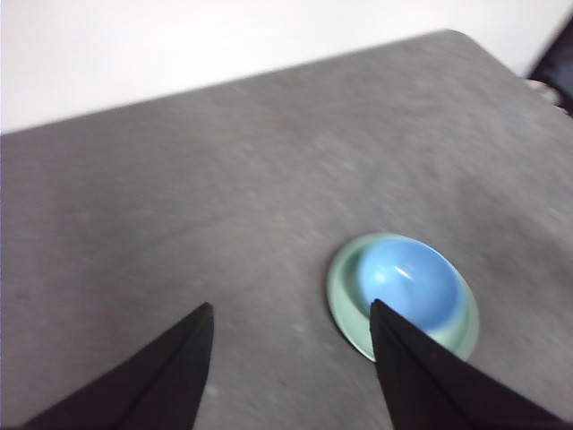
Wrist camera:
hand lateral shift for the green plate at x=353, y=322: Right 77 millimetres.
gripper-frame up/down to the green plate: Down 247 millimetres.
